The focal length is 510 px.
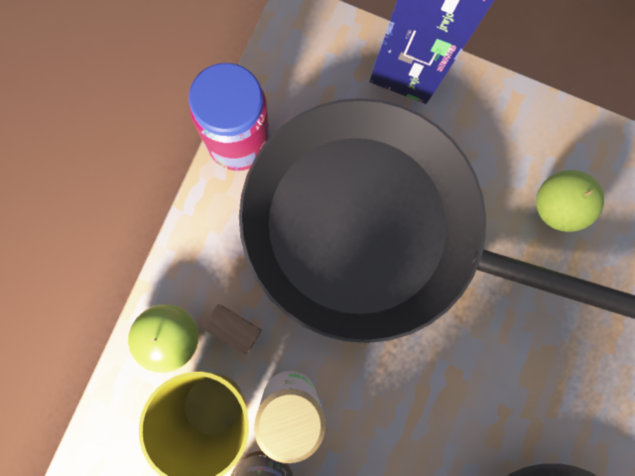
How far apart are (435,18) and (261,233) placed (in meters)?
0.25

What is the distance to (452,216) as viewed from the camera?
0.53 m

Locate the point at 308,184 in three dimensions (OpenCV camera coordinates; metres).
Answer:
(-0.010, -0.056, 0.539)

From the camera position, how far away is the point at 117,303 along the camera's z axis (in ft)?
3.81

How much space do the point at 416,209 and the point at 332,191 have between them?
0.295 ft

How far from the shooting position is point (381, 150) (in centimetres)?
54.9

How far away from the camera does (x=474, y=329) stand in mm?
530

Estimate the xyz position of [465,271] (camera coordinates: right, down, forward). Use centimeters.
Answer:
(14.4, 3.2, 50.0)

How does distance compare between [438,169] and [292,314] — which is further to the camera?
[438,169]

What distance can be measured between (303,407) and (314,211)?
21.8 centimetres

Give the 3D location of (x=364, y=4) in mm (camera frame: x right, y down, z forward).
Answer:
(120, -593, 1305)

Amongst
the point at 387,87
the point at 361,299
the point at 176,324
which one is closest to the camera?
the point at 176,324

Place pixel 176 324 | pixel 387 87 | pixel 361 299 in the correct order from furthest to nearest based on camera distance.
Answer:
1. pixel 387 87
2. pixel 361 299
3. pixel 176 324

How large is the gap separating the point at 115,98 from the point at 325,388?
39.23 inches

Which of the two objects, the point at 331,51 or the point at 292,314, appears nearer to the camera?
the point at 292,314

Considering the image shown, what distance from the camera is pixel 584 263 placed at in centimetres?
54.7

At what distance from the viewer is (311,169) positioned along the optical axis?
1.778 ft

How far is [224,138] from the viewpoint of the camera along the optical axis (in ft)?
1.46

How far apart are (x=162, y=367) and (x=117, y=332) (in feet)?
0.26

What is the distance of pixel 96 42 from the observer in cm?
125.1

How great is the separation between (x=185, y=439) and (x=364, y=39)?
451 mm

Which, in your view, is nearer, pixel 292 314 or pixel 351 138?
pixel 292 314

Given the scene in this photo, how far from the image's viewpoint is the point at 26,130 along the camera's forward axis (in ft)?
3.96
